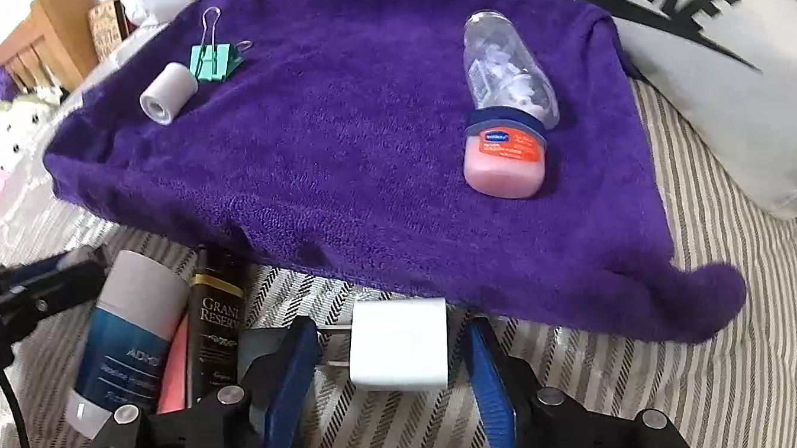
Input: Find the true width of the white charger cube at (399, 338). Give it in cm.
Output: 2.9 centimeters, roughly.
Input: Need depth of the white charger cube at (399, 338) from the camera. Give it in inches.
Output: I'd estimate 4.2 inches.
